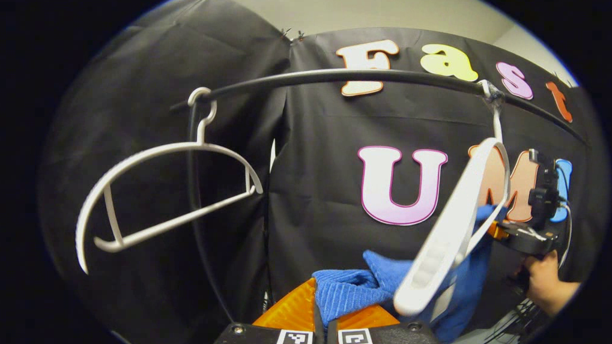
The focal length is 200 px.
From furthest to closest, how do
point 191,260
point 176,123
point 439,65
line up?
point 439,65, point 191,260, point 176,123

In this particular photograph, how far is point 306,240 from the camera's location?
2.327 ft

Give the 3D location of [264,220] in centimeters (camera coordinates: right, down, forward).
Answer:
(-17.3, 22.3, 75.2)

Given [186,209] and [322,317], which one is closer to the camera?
[322,317]

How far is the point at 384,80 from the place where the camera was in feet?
0.554

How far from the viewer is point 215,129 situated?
502 millimetres

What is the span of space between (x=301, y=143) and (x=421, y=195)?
0.498 m

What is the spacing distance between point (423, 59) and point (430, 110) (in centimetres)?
26.4

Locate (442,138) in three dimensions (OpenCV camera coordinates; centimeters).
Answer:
(46.5, -14.8, 53.6)

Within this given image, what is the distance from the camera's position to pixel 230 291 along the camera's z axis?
0.597 metres

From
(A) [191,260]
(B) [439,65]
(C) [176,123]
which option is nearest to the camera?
(C) [176,123]

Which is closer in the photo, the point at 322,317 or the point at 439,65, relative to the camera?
the point at 322,317

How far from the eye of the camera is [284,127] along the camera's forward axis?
0.769 meters

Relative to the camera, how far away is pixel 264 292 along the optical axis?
730 millimetres

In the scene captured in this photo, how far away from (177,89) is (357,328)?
52.7 centimetres

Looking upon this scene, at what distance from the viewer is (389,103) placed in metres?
0.628

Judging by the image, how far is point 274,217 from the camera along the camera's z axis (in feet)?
2.459

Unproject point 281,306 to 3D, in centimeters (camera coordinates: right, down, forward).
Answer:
(-1.6, 8.5, 8.2)

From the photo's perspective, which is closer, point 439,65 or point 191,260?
point 191,260

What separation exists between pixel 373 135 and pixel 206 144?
1.919 feet

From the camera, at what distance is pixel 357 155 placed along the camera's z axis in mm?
679

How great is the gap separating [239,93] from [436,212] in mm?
676

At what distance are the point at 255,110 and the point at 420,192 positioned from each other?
26.03 inches
